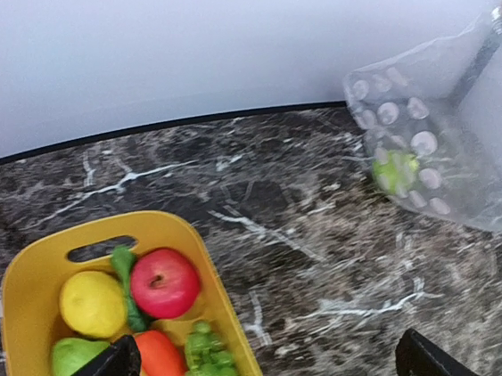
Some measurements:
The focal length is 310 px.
1. What's the horizontal offset of the green pear at 72,353 from the tool tip in this view, in mm? Roughly is fine. Format: JSON Positive means right.
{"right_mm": -183}
2. The carrot right of the gripper? Format: JSON
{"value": false}
3. Is the lemon at 93,306 at a distance of less than 580 mm from the tips of the gripper fingers? Format: JSON
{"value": true}
4. Give the up/down error between the gripper's forward axis and the green pear at 72,353, measured in the wrist camera view. I need it in mm. Roughly is fine. Format: JSON Positive means down.
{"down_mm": 143}
5. In the wrist-mounted camera's frame, is an up or a down shift needed to point at the carrot? Format: JSON
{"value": "down"}
